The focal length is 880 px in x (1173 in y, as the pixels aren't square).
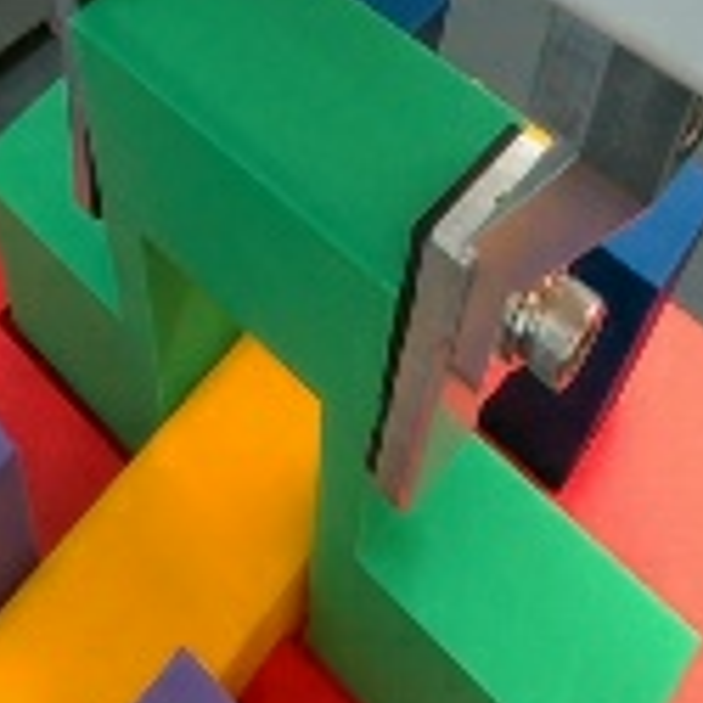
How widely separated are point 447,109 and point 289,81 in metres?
0.022

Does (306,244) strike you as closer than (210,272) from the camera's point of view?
Yes

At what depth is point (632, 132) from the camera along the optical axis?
9.4cm

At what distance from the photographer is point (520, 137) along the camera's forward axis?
0.119m

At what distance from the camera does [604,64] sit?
0.307 ft

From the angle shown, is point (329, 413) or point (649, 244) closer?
point (329, 413)

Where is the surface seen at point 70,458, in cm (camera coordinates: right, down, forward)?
(-6.9, 1.9, 20.9)

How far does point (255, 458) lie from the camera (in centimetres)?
18.5

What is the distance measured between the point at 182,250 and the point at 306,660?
3.29 inches

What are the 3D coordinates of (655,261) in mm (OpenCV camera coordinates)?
(59, -13, 189)

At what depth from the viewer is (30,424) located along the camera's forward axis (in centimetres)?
21.2

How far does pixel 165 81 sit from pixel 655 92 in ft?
0.224

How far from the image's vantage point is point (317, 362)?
0.438 ft

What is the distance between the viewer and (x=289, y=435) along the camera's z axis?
0.619 ft

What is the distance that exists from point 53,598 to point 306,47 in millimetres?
90

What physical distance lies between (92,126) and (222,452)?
0.061m

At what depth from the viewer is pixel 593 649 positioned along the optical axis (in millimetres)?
154

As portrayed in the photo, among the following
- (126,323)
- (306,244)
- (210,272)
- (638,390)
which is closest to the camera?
(306,244)

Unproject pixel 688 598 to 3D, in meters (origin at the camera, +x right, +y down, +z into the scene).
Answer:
(0.078, 0.044, 0.218)

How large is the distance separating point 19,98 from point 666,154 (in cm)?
31.0

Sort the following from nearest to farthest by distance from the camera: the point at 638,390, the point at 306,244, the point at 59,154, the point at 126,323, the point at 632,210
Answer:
the point at 632,210, the point at 306,244, the point at 126,323, the point at 59,154, the point at 638,390

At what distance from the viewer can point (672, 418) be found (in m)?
0.243
